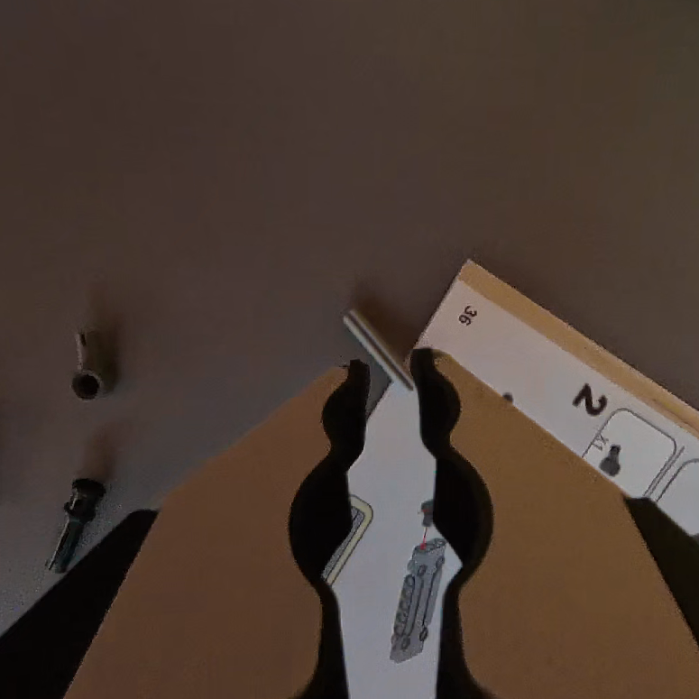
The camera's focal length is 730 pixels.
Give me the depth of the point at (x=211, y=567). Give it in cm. 8.5 cm.
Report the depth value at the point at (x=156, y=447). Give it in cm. 17.7 cm.
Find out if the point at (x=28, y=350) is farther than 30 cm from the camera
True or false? False.
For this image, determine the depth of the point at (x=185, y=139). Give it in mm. 174 mm.
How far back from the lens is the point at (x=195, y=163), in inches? 6.9 in.
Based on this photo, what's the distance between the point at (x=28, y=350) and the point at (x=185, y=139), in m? 0.061 m.
